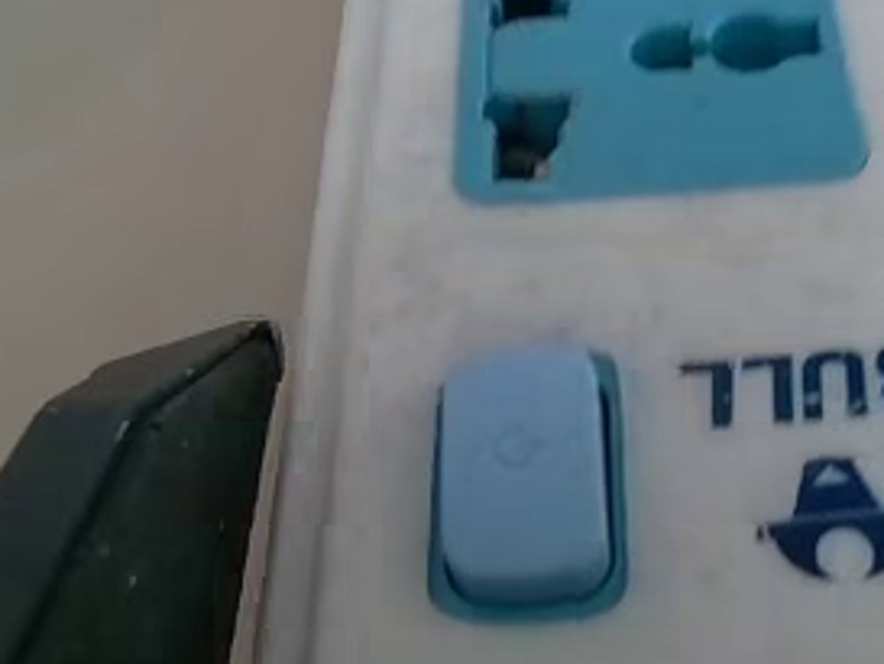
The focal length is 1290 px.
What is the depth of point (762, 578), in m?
0.077
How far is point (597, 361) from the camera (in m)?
0.087
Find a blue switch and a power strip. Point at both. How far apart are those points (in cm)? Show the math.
Blue switch: pixel (529, 516), depth: about 7.6 cm
Power strip: pixel (694, 549), depth: about 7.8 cm
Gap across the image: about 1.0 cm
Depth gap = 7.8 - 7.6 = 0.2 cm
Distance = sqrt(gap across the image^2 + depth gap^2) = sqrt(1.0^2 + 0.2^2) = 1.0 cm
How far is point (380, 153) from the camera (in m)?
0.101
